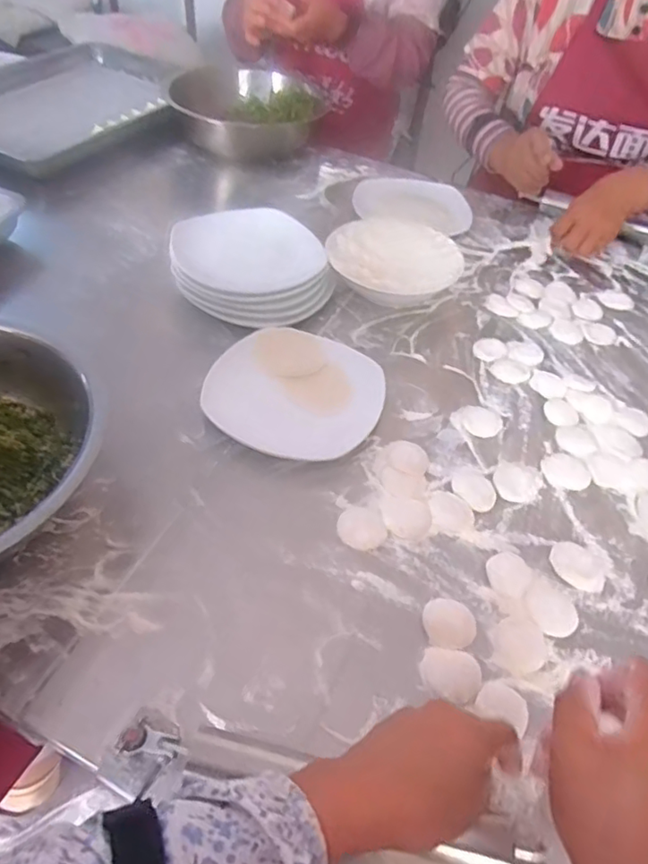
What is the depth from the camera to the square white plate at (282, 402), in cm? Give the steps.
Edges: (199, 394), (386, 394)
Physical span parallel to the image plane ≈ 19.7 cm
Apparent span = 386 - 199 = 187 px
Focal length ≈ 580 px
Distance from the camera = focal length · physical span / apparent span = 580 · 19.7 / 187 = 61.1 cm
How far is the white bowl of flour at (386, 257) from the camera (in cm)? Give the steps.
Edges: (324, 247), (463, 271)
Physical span parallel to the image plane ≈ 18.4 cm
Apparent span = √((463 - 324)² + (271 - 247)²) = 141 px
Distance from the camera = focal length · physical span / apparent span = 580 · 18.4 / 141 = 75.7 cm
